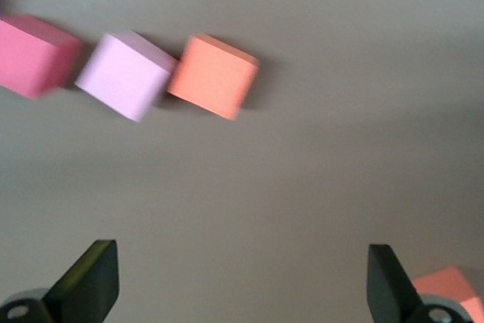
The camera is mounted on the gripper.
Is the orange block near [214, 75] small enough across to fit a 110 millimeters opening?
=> Yes.
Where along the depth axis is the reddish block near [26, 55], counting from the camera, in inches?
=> Around 15.7 inches.
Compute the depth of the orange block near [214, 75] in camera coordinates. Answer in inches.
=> Its depth is about 15.8 inches.
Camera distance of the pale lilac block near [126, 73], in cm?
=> About 39.8 centimeters.
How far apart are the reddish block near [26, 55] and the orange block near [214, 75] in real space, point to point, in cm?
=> Close to 17.8 centimeters.
